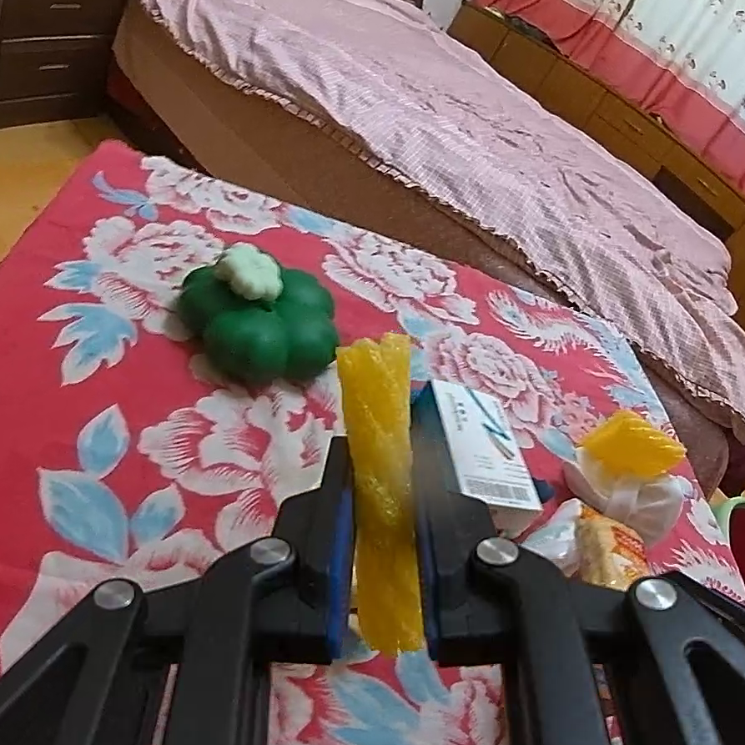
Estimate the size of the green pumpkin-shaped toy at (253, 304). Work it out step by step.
True span ≈ 8.1 cm
Edges: (220, 256), (306, 379)
Span in pixels = sqrt((306 - 220)^2 + (379 - 256)^2) = 150 px
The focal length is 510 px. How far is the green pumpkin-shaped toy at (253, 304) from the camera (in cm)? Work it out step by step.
Distance = focal length * true span / span in pixels = 510 * 8.1 / 150 = 27.5 cm
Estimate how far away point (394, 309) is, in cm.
37.6
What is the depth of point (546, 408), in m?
0.38
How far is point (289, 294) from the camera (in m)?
0.29
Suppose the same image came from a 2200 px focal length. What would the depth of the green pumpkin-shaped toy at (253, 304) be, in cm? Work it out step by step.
Distance = focal length * true span / span in pixels = 2200 * 8.1 / 150 = 118.8 cm
